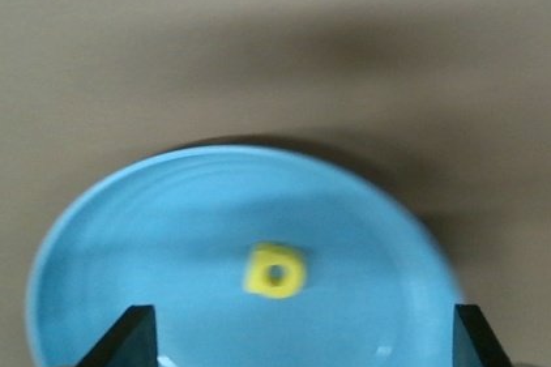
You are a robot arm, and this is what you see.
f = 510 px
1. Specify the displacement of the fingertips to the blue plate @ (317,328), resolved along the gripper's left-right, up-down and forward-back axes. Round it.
0.00 metres right; 0.04 metres down; 0.08 metres forward.
